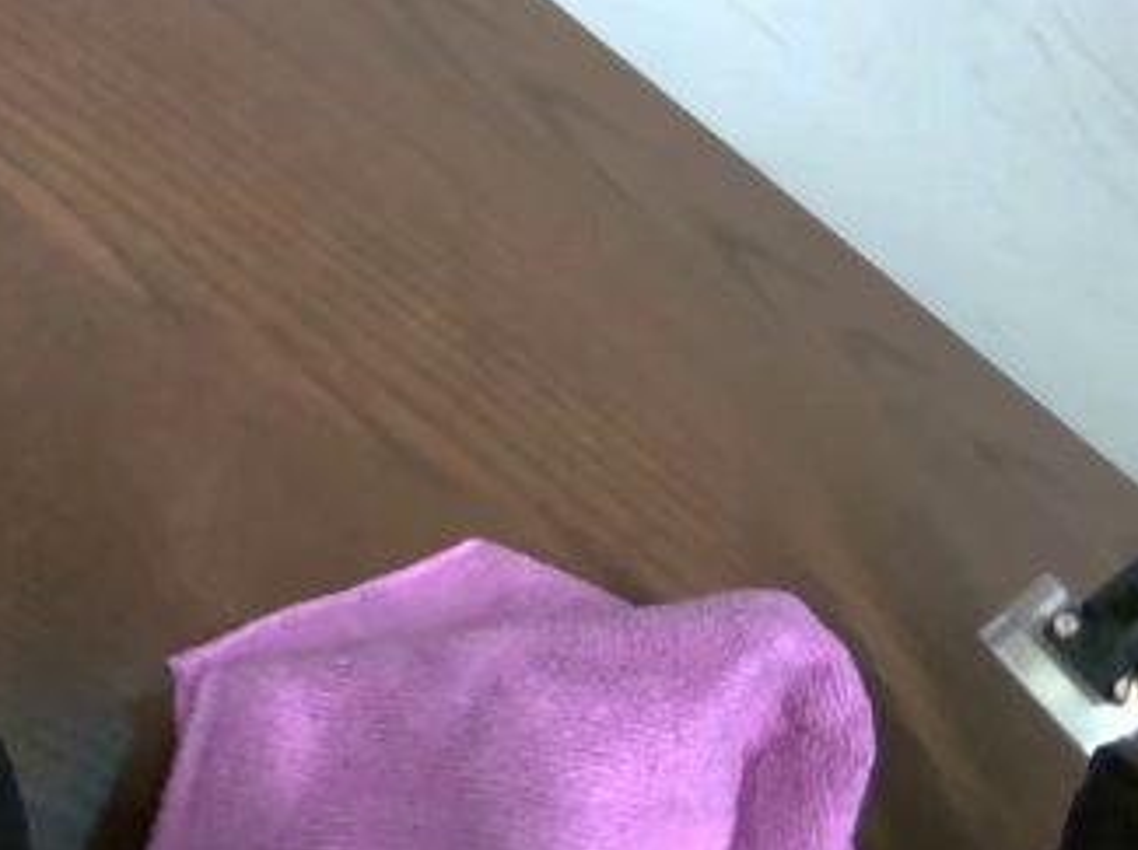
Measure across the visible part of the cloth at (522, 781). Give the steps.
True span ~ 14.2 cm
Opposite edges: (168, 784), (861, 780)
Apparent span = sqrt((861 - 168)**2 + (784 - 780)**2) = 693 px
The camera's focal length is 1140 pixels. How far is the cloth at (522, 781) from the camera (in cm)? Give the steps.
Depth = focal length * true span / apparent span = 1140 * 14.2 / 693 = 23.4 cm
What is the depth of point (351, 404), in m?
0.324
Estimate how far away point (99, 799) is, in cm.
21.7
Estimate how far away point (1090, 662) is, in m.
0.254
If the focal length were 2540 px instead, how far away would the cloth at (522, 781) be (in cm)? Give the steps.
Depth = focal length * true span / apparent span = 2540 * 14.2 / 693 = 52.0 cm
